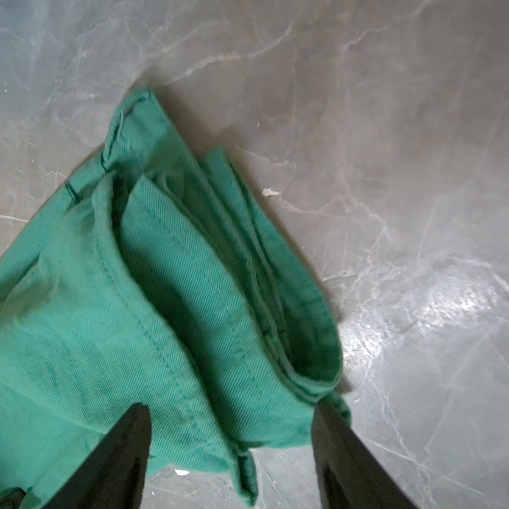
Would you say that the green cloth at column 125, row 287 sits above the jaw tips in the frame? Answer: Yes.
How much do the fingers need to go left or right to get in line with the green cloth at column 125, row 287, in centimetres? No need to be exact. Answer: 5 centimetres left.
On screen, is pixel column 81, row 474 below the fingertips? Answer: Yes.
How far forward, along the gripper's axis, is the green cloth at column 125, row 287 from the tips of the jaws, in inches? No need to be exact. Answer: 3 inches.
